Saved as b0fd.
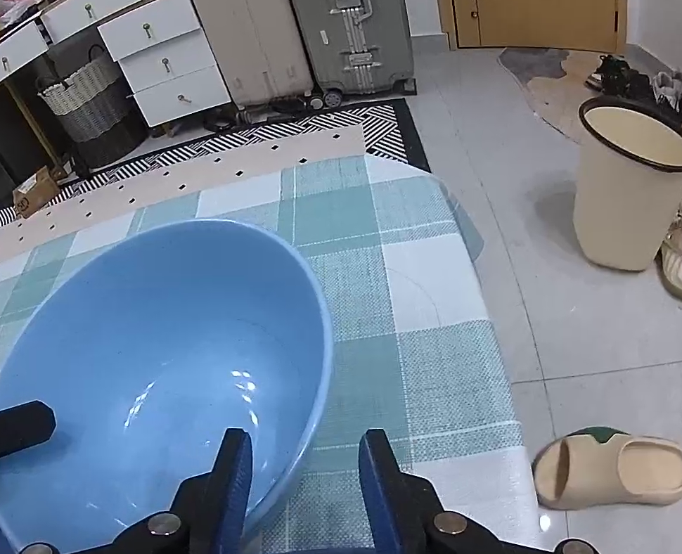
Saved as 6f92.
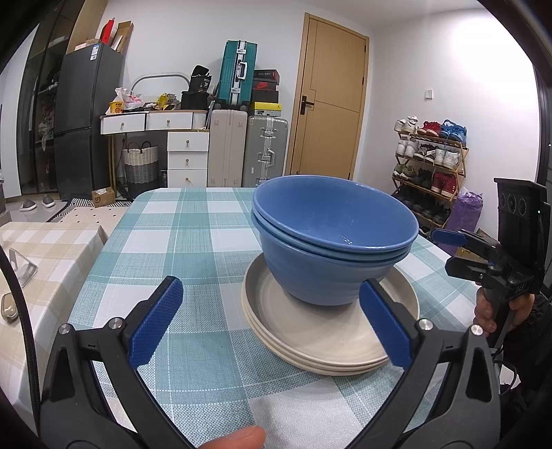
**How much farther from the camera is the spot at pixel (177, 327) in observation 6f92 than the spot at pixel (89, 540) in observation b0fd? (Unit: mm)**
69 millimeters

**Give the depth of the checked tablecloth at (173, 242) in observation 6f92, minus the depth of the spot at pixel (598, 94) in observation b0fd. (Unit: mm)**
-1125 millimeters

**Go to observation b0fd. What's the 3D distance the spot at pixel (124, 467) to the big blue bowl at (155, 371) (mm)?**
roughly 63 millimeters

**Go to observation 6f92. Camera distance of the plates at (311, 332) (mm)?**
roughly 220 millimeters

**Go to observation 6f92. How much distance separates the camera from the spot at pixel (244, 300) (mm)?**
roughly 223 millimeters

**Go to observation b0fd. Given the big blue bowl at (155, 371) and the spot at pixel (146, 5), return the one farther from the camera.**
the spot at pixel (146, 5)

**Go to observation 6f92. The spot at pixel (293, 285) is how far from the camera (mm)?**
roughly 217 millimeters

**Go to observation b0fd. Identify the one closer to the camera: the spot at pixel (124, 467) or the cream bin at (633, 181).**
the spot at pixel (124, 467)

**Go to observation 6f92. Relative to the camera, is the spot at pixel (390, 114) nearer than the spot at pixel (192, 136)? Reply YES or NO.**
NO

